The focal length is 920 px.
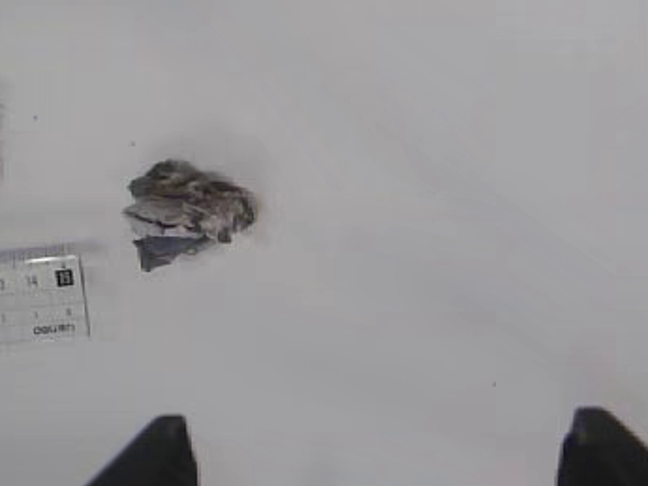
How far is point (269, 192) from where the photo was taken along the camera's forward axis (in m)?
0.291

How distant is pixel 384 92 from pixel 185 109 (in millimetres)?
63

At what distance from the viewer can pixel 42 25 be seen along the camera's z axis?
0.295 meters

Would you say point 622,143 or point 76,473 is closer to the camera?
point 622,143

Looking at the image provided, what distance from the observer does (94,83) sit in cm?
29.4

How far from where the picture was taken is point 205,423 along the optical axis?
0.299 m

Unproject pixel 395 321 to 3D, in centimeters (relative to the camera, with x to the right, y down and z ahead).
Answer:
(2.3, 2.5, 29.1)

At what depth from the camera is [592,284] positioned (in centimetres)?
28.3

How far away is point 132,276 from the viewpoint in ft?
0.978

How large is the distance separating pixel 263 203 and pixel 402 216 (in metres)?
0.044

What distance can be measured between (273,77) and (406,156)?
0.048 metres

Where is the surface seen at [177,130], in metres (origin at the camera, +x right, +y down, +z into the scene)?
(-0.046, -0.035, 0.293)

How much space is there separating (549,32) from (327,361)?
0.404 ft

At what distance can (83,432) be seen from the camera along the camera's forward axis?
0.303 meters

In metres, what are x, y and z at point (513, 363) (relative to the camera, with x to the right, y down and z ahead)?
(0.060, 0.038, 0.288)

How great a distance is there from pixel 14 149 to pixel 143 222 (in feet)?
0.193

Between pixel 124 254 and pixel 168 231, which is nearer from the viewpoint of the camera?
pixel 168 231

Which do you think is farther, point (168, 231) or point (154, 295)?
point (154, 295)

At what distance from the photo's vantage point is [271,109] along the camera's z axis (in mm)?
289

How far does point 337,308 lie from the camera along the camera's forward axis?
292 millimetres

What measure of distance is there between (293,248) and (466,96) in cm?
7.2
